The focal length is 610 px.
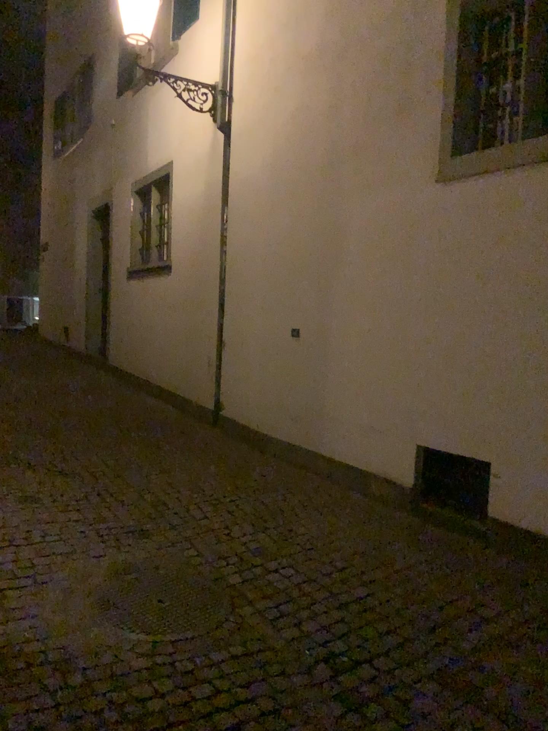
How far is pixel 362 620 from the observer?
3021 mm

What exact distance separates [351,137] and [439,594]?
136 inches

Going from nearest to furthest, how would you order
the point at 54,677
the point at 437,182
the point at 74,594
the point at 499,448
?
1. the point at 54,677
2. the point at 74,594
3. the point at 499,448
4. the point at 437,182

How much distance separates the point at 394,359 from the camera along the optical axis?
4.55 m

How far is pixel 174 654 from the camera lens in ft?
8.79

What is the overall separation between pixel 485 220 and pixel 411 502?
2045 millimetres

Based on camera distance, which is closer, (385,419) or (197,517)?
(197,517)

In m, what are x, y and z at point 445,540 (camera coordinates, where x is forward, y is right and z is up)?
(3.87, 1.10, -1.16)

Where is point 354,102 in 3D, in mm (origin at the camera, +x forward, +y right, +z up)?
(4832, 645, 2027)

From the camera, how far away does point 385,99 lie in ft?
15.1

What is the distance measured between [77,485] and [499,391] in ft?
10.4

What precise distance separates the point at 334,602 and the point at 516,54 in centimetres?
342

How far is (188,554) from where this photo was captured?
3.70 metres

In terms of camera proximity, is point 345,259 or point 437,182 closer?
point 437,182

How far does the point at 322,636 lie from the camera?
9.45 ft

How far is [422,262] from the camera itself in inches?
170

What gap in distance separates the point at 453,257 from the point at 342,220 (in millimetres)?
1182

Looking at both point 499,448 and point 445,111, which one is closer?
point 499,448

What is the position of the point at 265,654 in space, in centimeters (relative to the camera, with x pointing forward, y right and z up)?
(273, -3, -133)

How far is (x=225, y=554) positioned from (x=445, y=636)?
1.41 meters

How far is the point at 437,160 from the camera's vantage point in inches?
167

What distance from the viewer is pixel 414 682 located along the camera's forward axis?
2535 millimetres

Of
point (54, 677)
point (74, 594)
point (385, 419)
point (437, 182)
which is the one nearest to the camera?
point (54, 677)
